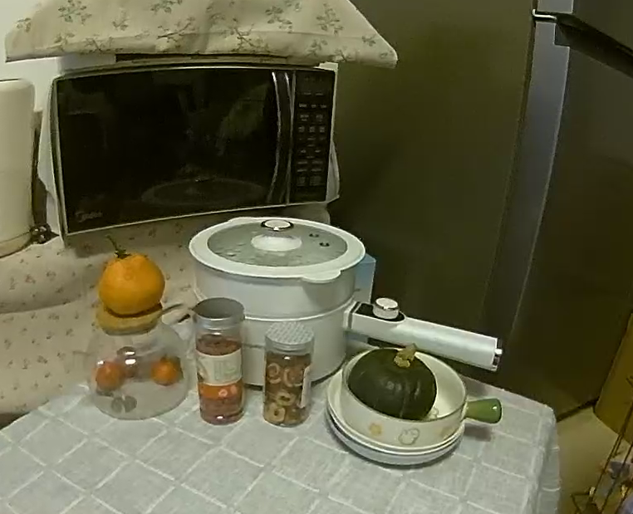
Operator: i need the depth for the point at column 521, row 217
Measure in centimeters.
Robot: 75.7 centimetres
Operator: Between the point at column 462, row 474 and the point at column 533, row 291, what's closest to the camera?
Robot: the point at column 462, row 474
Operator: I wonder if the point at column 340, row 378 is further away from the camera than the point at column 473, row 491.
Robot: yes
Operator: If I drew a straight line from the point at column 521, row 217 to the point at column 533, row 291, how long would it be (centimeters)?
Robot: 12.2 centimetres
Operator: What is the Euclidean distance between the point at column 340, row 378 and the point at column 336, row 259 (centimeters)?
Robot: 15.2 centimetres
